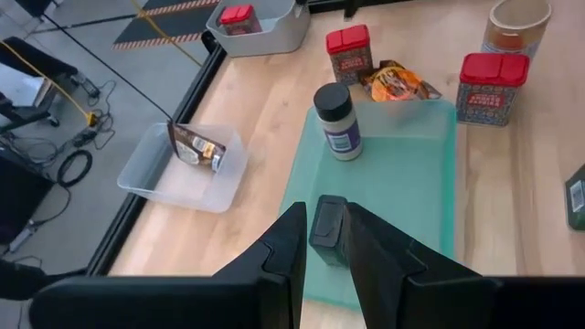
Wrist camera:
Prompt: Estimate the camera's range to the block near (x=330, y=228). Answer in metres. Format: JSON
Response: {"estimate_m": 0.299}

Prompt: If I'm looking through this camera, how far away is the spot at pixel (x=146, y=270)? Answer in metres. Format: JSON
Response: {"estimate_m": 0.442}

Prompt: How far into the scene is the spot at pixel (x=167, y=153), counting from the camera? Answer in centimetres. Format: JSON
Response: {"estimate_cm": 53.9}

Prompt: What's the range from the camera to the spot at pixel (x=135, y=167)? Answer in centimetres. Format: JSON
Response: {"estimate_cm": 49.0}

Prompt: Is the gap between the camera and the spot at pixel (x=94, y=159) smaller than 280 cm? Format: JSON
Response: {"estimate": true}

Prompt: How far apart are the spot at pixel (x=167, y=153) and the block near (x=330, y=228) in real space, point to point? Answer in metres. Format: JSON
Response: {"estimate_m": 0.370}

